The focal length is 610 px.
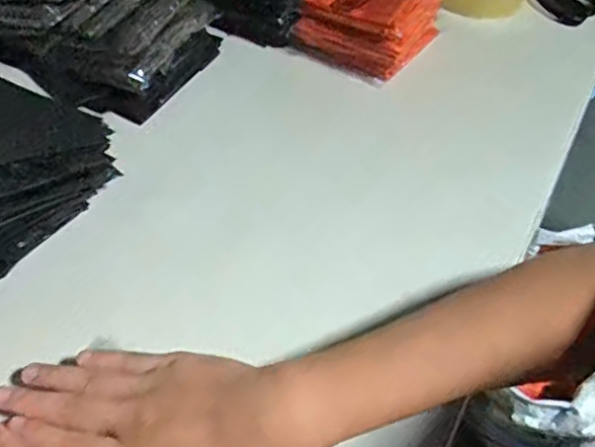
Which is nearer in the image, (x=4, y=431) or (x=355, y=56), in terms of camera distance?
(x=4, y=431)

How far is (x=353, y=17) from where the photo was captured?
2.020 feet

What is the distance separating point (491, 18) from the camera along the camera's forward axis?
2.578 feet

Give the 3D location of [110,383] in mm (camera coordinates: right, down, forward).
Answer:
(-119, 101, 393)

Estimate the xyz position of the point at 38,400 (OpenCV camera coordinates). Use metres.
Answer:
(-0.166, 0.113, 0.395)

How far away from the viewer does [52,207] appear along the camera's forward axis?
46.9 centimetres

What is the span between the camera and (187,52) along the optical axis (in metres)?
0.621

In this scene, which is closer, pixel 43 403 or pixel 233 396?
pixel 233 396

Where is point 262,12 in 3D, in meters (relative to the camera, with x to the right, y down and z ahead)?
(-0.039, -0.234, 0.659)

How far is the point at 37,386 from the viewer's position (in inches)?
15.69

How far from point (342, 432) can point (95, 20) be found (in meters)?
0.447

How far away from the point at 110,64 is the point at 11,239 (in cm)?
20.5

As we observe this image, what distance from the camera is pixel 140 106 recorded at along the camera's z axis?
573 millimetres

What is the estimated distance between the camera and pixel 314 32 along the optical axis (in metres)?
0.649

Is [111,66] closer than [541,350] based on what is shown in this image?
No

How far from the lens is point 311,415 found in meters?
0.356

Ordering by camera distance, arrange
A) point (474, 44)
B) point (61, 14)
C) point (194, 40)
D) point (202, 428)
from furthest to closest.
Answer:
point (474, 44) > point (194, 40) > point (61, 14) > point (202, 428)

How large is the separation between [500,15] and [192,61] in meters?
0.421

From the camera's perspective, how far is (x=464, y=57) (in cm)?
83.9

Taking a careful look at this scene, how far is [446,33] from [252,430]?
62.9cm

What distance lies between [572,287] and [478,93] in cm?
56.1

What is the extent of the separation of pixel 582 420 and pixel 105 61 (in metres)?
0.695

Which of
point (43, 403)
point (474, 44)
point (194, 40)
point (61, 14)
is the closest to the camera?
point (43, 403)
